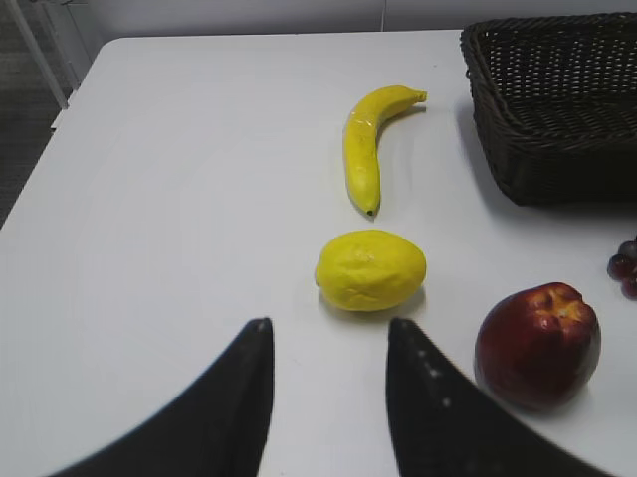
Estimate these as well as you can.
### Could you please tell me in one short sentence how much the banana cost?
I can't tell the banana's price from the photo.

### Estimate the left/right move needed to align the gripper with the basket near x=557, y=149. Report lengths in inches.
6.7 in to the right.

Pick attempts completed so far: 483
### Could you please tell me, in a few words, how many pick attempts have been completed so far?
483 pick attempts

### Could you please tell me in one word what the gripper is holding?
Nothing

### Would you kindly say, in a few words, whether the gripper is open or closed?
It is open

